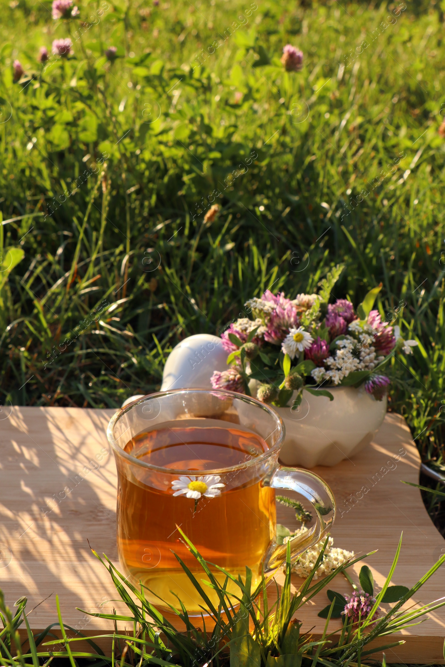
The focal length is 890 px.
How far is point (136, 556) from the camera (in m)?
0.42
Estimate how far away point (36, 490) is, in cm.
51.2
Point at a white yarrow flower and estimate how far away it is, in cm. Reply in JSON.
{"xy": [313, 555], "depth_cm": 46.0}
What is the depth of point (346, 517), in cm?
49.7
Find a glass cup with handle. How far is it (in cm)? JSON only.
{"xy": [203, 491], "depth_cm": 40.2}
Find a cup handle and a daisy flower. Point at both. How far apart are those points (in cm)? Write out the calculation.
Cup handle: pixel (320, 508), depth ≈ 42.1 cm
Daisy flower: pixel (197, 486), depth ≈ 40.2 cm
Offset in the image plane ≈ 5.9 cm
Depth offset = 42.1 - 40.2 = 1.9 cm
Distance = sqrt(offset in the image plane^2 + depth offset^2) = sqrt(5.9^2 + 1.9^2) = 6.2 cm
